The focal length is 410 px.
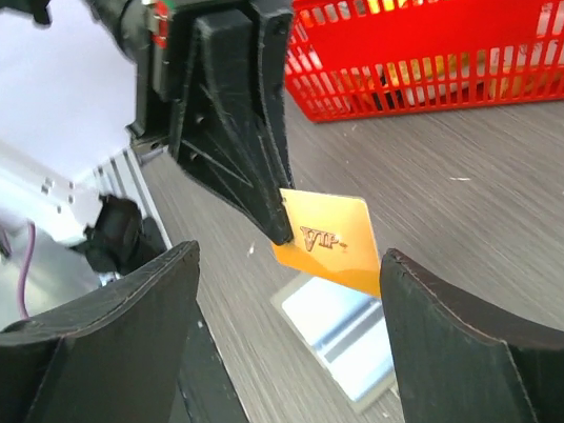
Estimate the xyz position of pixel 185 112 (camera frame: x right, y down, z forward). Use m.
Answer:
(-0.048, -0.050, 0.208)

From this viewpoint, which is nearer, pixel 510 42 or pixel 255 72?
pixel 255 72

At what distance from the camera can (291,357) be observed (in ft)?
1.554

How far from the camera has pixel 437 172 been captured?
0.530m

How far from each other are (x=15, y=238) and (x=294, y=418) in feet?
2.194

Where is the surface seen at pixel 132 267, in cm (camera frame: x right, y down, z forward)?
(-20.1, 7.5, 55.9)

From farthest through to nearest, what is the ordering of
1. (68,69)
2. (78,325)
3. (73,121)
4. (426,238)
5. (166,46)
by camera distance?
(73,121) > (68,69) > (426,238) > (166,46) > (78,325)

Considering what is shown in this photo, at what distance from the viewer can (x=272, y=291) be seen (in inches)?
20.81

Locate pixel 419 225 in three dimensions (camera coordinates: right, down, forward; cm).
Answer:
(16.8, 1.7, 50.0)

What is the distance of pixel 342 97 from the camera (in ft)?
1.931

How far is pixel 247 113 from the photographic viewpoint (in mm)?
201

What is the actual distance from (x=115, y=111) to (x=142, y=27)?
645 millimetres

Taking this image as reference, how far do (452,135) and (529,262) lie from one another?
0.203 metres

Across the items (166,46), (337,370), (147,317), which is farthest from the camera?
(337,370)

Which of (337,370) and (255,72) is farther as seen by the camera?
(337,370)

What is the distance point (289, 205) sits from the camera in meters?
0.219

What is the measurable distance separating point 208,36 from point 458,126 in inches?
18.69

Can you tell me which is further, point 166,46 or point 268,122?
point 268,122

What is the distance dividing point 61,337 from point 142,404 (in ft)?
0.137

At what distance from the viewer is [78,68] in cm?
68.8

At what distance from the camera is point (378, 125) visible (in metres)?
0.612

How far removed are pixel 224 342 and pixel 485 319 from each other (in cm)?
47.3

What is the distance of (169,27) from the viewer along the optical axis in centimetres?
16.9
